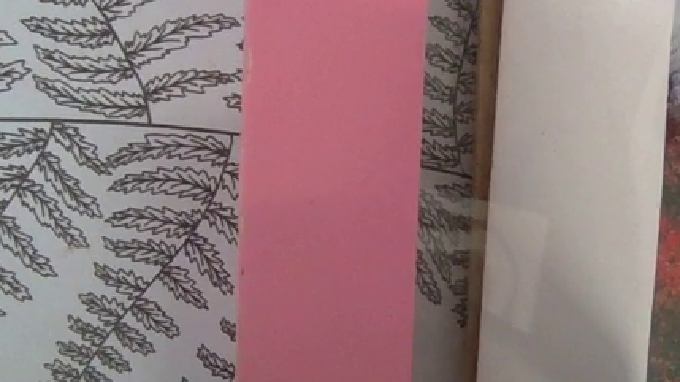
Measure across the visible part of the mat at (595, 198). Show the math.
Real size ≈ 2.5 cm
Endpoints: (490, 191), (657, 203)
Apparent size = sqrt((657 - 490)^2 + (203 - 191)^2) = 167 px
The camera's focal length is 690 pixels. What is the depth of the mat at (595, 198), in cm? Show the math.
Distance from the camera = focal length * real size / apparent size = 690 * 2.5 / 167 = 10.3 cm
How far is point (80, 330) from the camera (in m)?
0.096
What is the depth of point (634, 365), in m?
0.104
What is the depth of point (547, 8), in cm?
10.0
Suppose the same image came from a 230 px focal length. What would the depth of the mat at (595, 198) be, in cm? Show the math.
Distance from the camera = focal length * real size / apparent size = 230 * 2.5 / 167 = 3.4 cm
